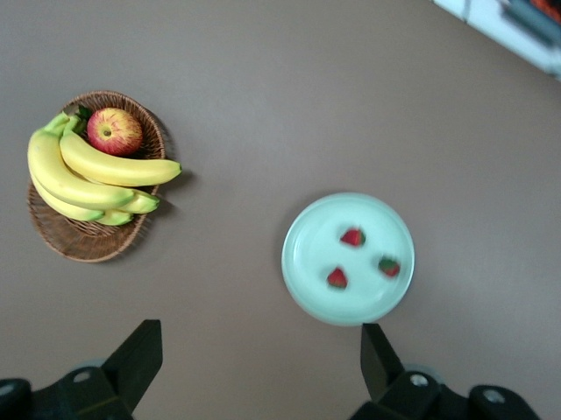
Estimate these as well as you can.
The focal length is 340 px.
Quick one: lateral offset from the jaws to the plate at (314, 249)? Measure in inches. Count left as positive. -2.3
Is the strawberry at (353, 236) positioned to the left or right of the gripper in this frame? right
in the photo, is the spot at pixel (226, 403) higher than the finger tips no
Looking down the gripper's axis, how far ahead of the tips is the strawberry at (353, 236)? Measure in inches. 14.0
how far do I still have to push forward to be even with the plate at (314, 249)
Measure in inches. 14.7
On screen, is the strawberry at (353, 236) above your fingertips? yes
